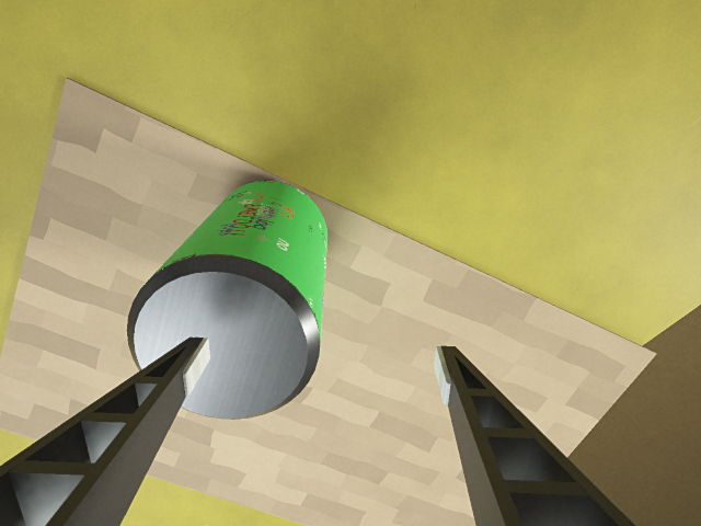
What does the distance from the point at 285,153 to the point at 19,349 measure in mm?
216

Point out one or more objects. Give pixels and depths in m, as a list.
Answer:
- can [241,301]: 0.145 m

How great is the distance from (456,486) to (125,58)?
1.174ft

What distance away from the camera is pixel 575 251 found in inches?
10.86

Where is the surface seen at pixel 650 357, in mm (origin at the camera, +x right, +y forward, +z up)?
(203, 304, -64)

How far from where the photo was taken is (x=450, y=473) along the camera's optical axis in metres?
0.340

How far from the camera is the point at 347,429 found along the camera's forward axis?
32.1 centimetres

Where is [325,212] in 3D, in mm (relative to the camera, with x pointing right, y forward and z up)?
(-14, 260, 30)

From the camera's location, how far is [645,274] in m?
0.283

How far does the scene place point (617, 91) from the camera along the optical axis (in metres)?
0.241

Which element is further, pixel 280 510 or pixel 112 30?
pixel 280 510

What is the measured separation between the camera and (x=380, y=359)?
0.300 meters

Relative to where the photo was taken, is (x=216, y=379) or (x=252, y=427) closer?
(x=216, y=379)

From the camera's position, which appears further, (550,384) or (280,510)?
(280,510)

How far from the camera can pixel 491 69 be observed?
9.26 inches

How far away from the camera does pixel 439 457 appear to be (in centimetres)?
33.4

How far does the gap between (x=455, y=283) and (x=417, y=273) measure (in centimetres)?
2.5

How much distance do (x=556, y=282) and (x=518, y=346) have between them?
0.163 ft
